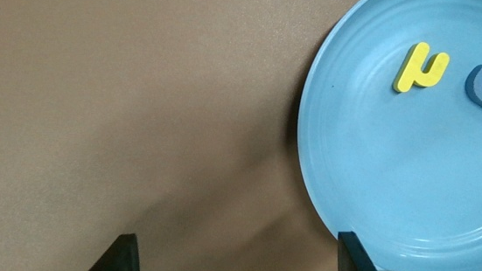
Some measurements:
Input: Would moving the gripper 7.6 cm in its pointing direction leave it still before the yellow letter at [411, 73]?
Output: no
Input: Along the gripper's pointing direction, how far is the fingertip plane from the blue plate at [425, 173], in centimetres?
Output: The blue plate at [425, 173] lies ahead of the gripper tips, along the gripper axis, by 6 cm.
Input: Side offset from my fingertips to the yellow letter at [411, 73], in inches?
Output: Measured sideways from the fingers, the position of the yellow letter at [411, 73] is 4 in to the right.
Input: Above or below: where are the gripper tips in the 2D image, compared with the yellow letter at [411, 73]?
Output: In the 2D image, the gripper tips are below the yellow letter at [411, 73].
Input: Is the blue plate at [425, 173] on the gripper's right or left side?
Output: Aligning the TCP with the blue plate at [425, 173] requires a shift to the right.
